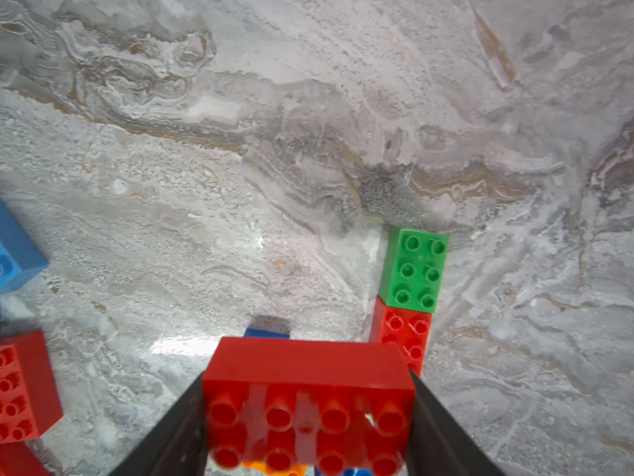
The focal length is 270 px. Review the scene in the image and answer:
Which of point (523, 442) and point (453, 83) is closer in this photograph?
point (453, 83)

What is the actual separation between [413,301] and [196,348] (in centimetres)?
15.4

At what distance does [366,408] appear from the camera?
7.7 cm

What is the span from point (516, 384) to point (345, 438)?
0.193 m

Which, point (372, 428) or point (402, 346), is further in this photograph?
point (402, 346)

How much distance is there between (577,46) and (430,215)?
0.138m

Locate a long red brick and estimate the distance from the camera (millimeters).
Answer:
[310,411], 77 millimeters

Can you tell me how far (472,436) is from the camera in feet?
0.685

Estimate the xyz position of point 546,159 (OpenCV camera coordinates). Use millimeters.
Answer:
(155, -50, 188)

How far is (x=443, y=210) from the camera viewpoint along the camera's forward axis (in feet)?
0.618

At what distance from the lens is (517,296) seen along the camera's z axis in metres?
0.198

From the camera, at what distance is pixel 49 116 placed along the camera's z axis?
0.553ft

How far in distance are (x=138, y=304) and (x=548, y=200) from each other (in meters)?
0.295

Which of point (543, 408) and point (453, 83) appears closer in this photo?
point (453, 83)

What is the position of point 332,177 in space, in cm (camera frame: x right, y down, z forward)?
(1.0, -3.9, 18.2)

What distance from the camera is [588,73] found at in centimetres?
18.3

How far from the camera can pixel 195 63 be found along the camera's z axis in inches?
6.68

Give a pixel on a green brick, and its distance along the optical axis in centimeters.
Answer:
[414,270], 16.7 centimeters

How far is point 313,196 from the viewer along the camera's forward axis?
0.601 feet
